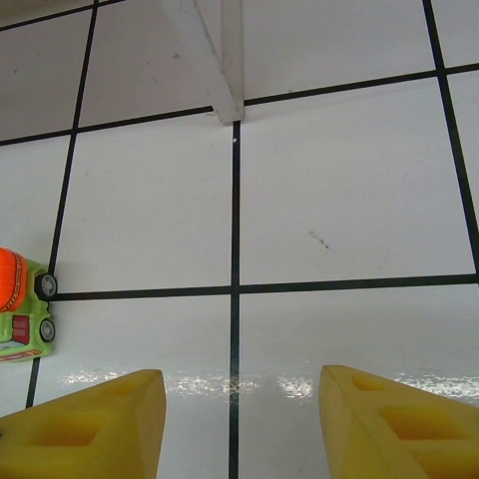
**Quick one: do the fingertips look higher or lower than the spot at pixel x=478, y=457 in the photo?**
higher

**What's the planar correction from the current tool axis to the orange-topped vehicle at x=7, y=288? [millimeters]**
left 101 mm and down 22 mm

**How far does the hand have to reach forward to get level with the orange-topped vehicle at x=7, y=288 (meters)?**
0.076 m

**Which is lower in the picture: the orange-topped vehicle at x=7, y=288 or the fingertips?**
the fingertips

